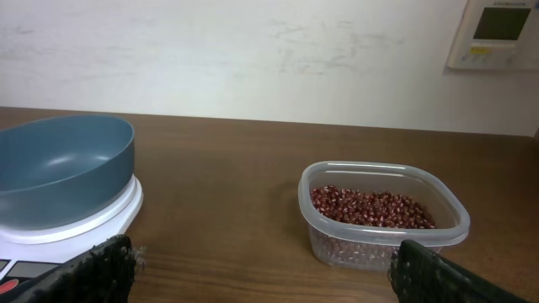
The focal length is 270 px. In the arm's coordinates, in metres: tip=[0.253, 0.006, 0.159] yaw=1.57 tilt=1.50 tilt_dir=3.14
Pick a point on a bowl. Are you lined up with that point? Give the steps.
Bowl: pixel (68, 154)
Spot straight below the gripper: below the image
Offset right in the image ≈ -0.264 m
Offset up in the image ≈ 0.250 m
Image right, in the arm's axes = (cos(yaw), sin(yaw)) = (cos(1.57), sin(1.57)) = (0.001, 1.000)
Image up, in the arm's axes = (-sin(yaw), cos(yaw)) = (-1.000, 0.001)
Move = offset right × image right + offset up × image up = -0.264 × (0.001, 1.000) + 0.250 × (-1.000, 0.001) = (-0.250, -0.264) m
New position = tip + move = (0.253, 0.006) + (-0.250, -0.264) = (0.003, -0.258) m
Distance to move = √((-0.250)² + (-0.264)²) = 0.364 m
Lined up (within 0.02 m)? 0.364 ≥ 0.02, so no
